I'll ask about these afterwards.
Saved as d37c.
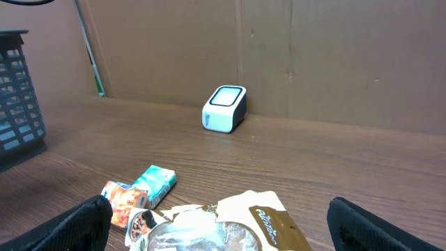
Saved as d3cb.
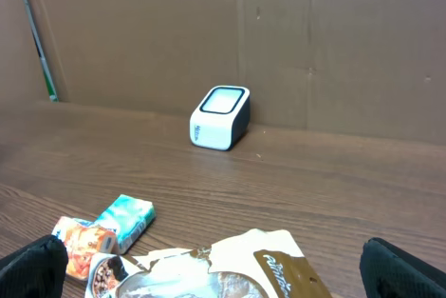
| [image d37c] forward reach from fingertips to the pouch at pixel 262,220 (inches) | 5.4 |
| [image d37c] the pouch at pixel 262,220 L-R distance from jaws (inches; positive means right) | 2.0 |
